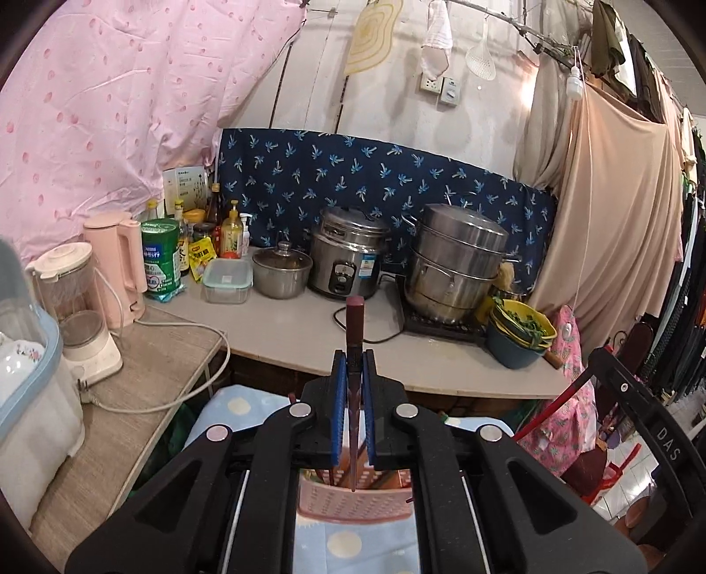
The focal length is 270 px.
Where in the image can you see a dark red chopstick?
(354, 327)

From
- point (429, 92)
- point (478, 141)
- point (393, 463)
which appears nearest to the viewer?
point (393, 463)

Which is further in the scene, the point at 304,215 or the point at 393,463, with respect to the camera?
the point at 304,215

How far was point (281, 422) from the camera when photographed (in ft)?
0.23

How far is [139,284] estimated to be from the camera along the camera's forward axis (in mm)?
441

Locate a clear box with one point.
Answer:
(226, 282)

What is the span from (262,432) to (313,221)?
1.05 m

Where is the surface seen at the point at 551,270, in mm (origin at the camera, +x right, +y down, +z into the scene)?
(830, -67, 918)

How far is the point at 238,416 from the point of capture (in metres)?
0.45

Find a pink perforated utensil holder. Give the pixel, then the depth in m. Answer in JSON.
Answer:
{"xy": [354, 503], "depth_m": 0.265}

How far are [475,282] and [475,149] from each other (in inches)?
26.72

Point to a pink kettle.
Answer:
(116, 266)

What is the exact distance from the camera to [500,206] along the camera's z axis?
3.207 feet

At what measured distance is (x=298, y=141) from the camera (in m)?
0.92

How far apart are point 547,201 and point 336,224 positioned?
0.93 metres

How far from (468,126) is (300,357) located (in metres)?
1.11

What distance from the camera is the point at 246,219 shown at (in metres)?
1.01

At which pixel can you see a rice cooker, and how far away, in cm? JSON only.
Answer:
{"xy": [346, 260], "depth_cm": 80.0}

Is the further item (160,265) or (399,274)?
(399,274)

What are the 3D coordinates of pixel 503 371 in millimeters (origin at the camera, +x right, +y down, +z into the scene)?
(448, 253, 696)

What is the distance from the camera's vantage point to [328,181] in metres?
0.98

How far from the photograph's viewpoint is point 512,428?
83.0 cm

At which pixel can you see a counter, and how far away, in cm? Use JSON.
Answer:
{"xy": [309, 335], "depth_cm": 67.9}
